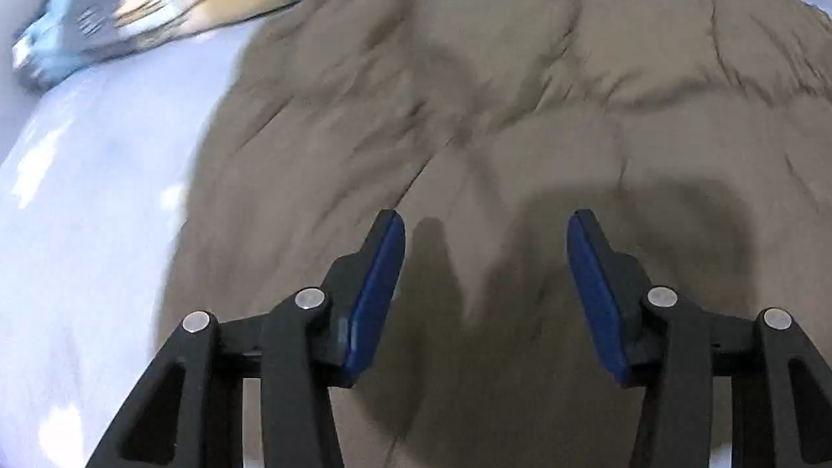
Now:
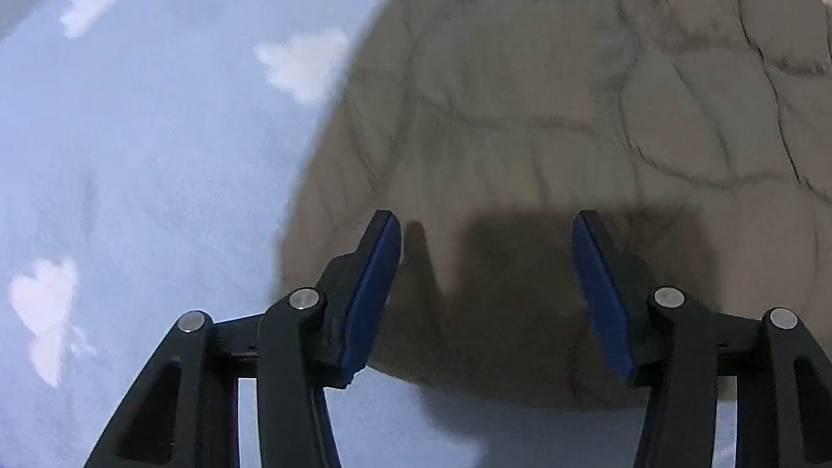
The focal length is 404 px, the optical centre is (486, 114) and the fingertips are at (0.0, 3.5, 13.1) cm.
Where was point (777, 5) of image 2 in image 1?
[628, 21]
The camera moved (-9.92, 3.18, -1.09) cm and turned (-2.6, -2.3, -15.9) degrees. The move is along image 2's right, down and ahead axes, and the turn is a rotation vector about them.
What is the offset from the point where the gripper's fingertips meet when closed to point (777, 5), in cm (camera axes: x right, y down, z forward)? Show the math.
Match in image 1: (628, 21)
Lens distortion: too large to triangulate
Depth ≈ 21.2 cm
Right of the camera ≈ 19.5 cm
Down from the camera ≈ -7.3 cm
From the fingertips = (right, down, depth) − fingertips = (19.5, -7.3, 21.2) − (0.0, 3.5, 13.1) = (19.5, -10.8, 8.1) cm
Between the fingers? no
